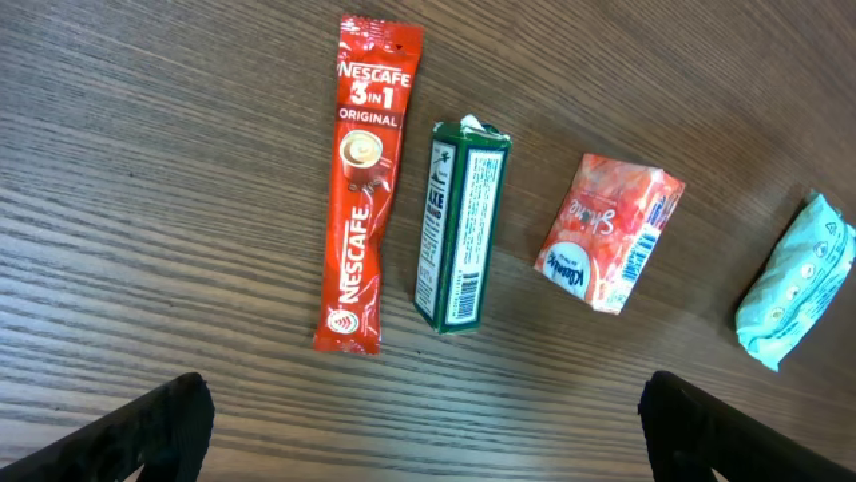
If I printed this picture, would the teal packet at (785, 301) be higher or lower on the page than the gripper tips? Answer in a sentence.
In the picture, the teal packet at (785, 301) appears higher than the gripper tips.
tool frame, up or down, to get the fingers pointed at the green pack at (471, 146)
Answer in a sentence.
To aim directly at the green pack at (471, 146), the end effector must shift, in its own frame, up.
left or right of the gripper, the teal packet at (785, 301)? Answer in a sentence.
To bring the tool in line with the teal packet at (785, 301), nudge it right.
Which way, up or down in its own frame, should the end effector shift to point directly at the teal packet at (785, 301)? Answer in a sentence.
To aim directly at the teal packet at (785, 301), the end effector must shift, in its own frame, down.
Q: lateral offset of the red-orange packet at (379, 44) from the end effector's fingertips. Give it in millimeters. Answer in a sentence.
The off-center distance of the red-orange packet at (379, 44) from the gripper centerline is 20mm left.
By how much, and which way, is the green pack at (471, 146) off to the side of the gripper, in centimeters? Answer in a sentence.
Laterally, the green pack at (471, 146) lies away from the gripper tips by 1.8cm right.
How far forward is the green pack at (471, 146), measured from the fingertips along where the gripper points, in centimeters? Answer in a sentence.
Moving straight along its axis, the tool tip reaches the level of the green pack at (471, 146) after 10.9cm.
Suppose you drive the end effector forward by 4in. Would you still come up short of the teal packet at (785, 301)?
yes
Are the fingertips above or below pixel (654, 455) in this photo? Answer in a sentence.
In the photo, the fingertips are above pixel (654, 455).
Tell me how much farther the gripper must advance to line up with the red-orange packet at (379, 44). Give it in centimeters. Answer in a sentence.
Measured along the approach axis, the fingertips are short of the red-orange packet at (379, 44) by 12.4cm.
